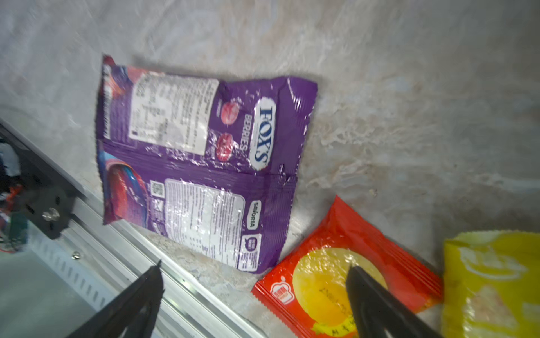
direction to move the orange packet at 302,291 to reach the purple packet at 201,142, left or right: left
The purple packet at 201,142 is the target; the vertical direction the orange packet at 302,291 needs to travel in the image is up.
